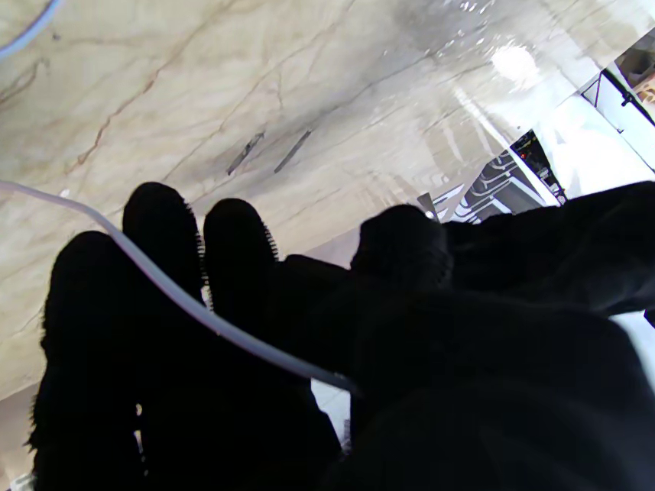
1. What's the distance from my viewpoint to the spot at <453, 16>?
28.9 cm
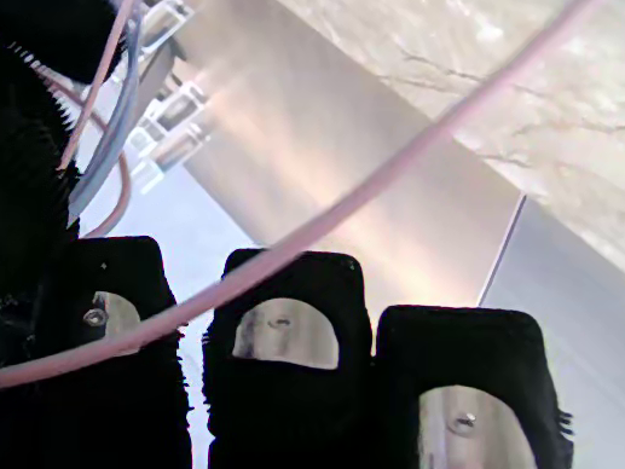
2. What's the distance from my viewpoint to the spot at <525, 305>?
44.4 cm
